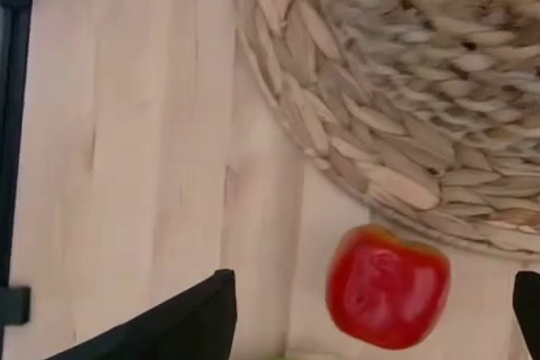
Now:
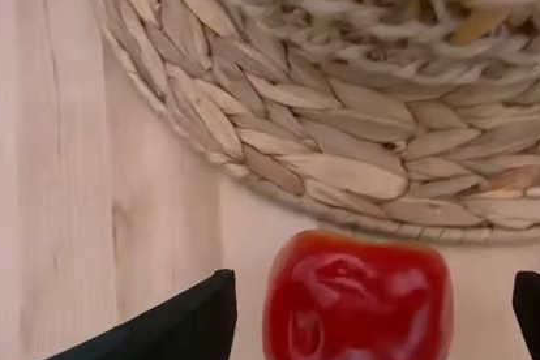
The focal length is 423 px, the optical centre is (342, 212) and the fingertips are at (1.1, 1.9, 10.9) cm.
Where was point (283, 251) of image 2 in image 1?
[348, 236]
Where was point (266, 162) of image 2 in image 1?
[344, 163]
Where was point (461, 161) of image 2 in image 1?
[480, 194]
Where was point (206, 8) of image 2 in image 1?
[321, 33]
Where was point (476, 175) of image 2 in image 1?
[489, 207]
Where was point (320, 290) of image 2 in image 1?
[369, 268]
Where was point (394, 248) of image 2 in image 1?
[419, 252]
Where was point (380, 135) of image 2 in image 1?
[428, 162]
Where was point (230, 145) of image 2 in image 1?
[320, 145]
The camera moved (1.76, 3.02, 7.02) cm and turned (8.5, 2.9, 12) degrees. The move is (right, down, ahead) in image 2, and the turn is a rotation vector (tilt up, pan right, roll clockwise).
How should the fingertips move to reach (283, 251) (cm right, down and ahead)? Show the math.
Match in image 1: (348, 236)
Lens distortion: small
With the camera's turn undone = (348, 236) rotated by (-8.5, -2.9, -12) degrees = (338, 300)
Parallax in x = 338 - 283 = 55 px
Pixels from centre = 338 - 342 = -4 px
Depth = (focal length × move right - pixels from centre × move ahead) / parallax = (423 × 1.76 - (-4) × 7.02) / 55 = (744.48 - (-28.08)) / 55 = 772.56 / 55 = 14.0 cm
Right of the camera = (x - centre x) × depth / focal length = (283 - 342) × 14.0 / 423 = -2.0 cm
Down from the camera = (y - centre y) × depth / focal length = (251 - 212) × 14.0 / 423 = 1.3 cm
Offset = (right, down, depth) - fingertips = (-2.0, 1.3, 14.0) - (1.1, 1.9, 10.9) = (-3.1, -0.6, 3.1) cm
Is that point where the fingertips would close? no
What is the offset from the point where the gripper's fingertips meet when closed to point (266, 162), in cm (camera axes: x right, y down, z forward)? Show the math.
Match in image 1: (344, 163)
Lens distortion: small
With the camera's turn undone = (344, 163) rotated by (-8.5, -2.9, -12) degrees = (319, 228)
Parallax in y = 228 - 162 = 66 px
Pixels from centre = 228 - 212 = 16 px
Depth = (focal length × move down - pixels from centre × move ahead) / parallax = (423 × 3.02 - 16 × 7.02) / 66 = (1277.46 - 112.32) / 66 = 1165.14 / 66 = 17.7 cm
Right of the camera = (x - centre x) × depth / focal length = (266 - 342) × 17.7 / 423 = -3.2 cm
Down from the camera = (y - centre y) × depth / focal length = (162 - 212) × 17.7 / 423 = -2.1 cm
Offset = (right, down, depth) - fingertips = (-3.2, -2.1, 17.7) - (1.1, 1.9, 10.9) = (-4.3, -4.0, 6.8) cm
Is that point where the fingertips would close? no
